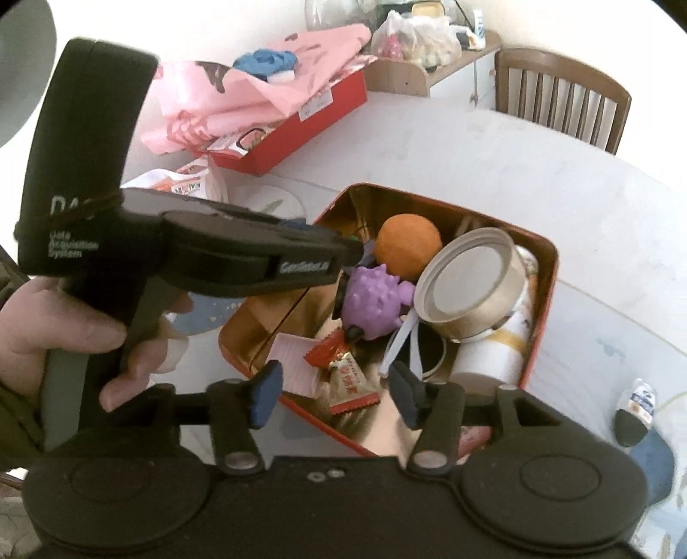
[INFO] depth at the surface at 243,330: 223 mm.
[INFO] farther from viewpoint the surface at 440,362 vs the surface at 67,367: The surface at 440,362.
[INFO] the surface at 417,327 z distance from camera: 214 mm.
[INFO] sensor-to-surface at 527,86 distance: 714 mm.
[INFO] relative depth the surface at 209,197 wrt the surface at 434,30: -160 mm.
